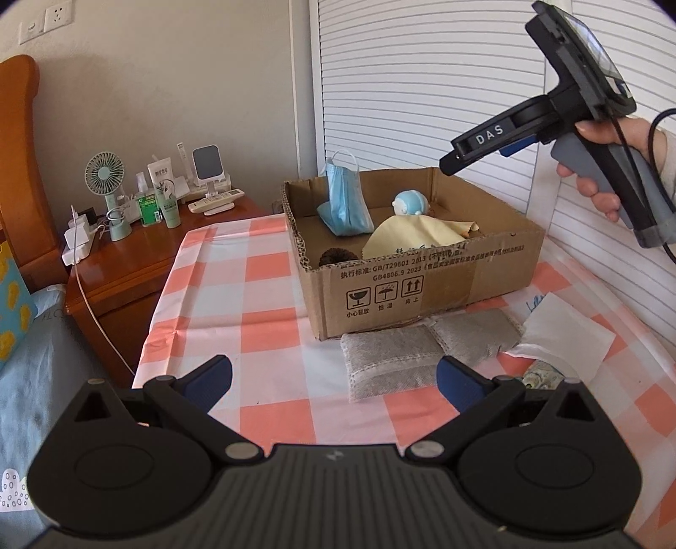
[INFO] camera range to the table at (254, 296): 33.4 cm
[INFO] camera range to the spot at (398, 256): 24.0 cm
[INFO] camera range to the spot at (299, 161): 102.8 cm
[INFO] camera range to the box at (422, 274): 25.7 cm
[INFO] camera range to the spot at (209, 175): 65.9 cm
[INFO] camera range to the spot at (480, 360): 23.7 cm
